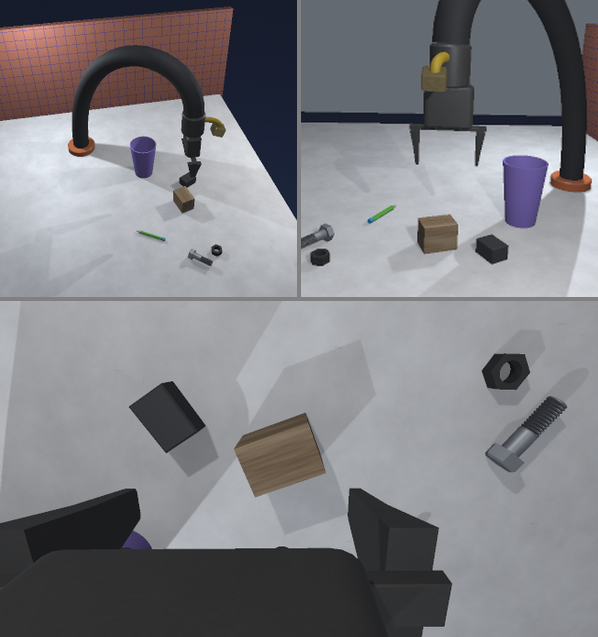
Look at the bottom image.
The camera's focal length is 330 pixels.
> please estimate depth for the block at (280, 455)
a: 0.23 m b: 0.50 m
a
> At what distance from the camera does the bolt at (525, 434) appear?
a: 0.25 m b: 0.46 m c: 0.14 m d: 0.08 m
a
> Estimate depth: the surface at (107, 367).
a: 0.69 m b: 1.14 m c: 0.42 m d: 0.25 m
d
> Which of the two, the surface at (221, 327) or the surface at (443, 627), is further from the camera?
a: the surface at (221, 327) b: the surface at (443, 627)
b
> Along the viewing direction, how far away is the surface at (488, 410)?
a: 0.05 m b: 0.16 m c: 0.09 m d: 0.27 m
d
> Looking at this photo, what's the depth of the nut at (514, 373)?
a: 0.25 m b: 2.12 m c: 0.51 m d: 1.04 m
a
